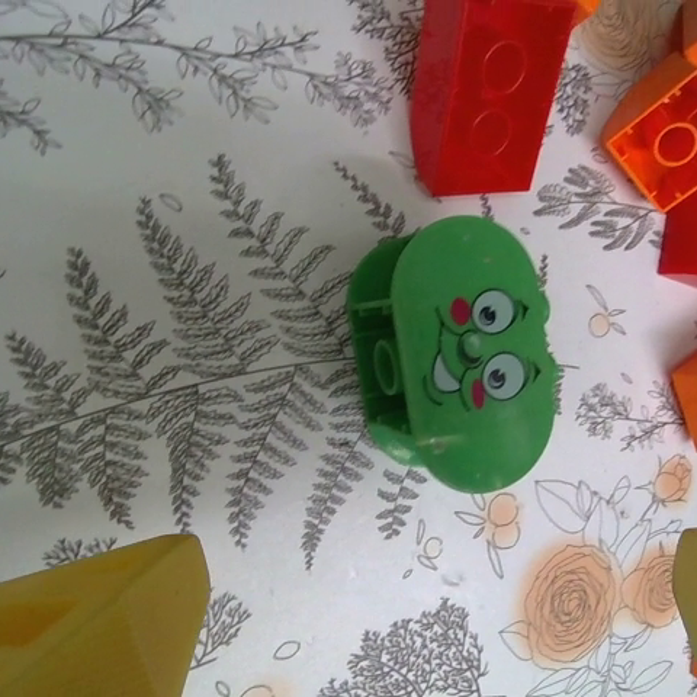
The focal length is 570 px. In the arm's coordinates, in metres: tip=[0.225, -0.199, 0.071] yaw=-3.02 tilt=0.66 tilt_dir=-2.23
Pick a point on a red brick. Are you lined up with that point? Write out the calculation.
Red brick: pixel (488, 87)
Where the gripper would land if lowered straight down: (333, 484)
Offset right in the picture ≈ 0.033 m
Offset up in the picture ≈ 0.099 m
Picture right, in the arm's axes = (cos(yaw), sin(yaw)) = (cos(-3.02), sin(-3.02)) = (-0.993, -0.121)
Picture up, in the arm's axes = (-sin(yaw), cos(yaw)) = (0.121, -0.993)
Move = offset right × picture right + offset up × picture up = 0.033 × (-0.993, -0.121) + 0.099 × (0.121, -0.993) = (-0.021, -0.102) m
Goal = tip + move = (0.225, -0.199) + (-0.021, -0.102) = (0.204, -0.301) m
Distance to move = √((-0.021)² + (-0.102)²) = 0.104 m
Lined up (within 0.02 m)? 0.104 ≥ 0.02, so no
